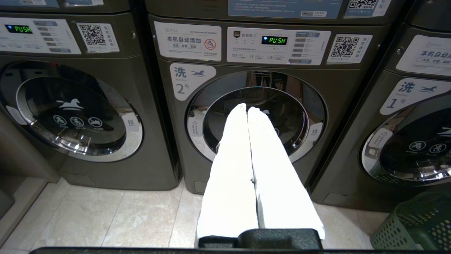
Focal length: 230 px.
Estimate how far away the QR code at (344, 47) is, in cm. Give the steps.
Real size ≈ 5.8 cm
Edge pixels: (344, 57), (345, 36)
Size in pixels = √((345 − 344)² + (57 − 36)²) = 21 px
Distance = focal length × real size ÷ size in pixels = 230 × 5.8 ÷ 21 = 63.5 cm
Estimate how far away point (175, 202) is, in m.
1.304
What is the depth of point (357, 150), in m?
0.940
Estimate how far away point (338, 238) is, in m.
1.175
